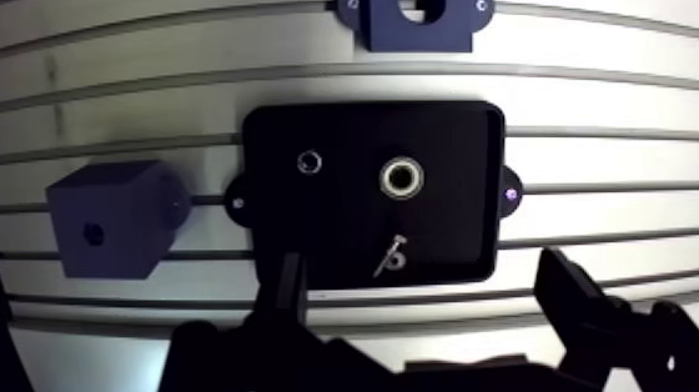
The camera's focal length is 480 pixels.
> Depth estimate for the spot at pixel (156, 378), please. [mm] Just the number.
425
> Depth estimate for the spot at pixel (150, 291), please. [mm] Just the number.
410
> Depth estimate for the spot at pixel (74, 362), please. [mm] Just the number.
420
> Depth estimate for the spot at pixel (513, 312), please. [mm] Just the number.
426
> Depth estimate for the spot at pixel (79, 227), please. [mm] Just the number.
314
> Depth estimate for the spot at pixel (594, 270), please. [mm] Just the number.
414
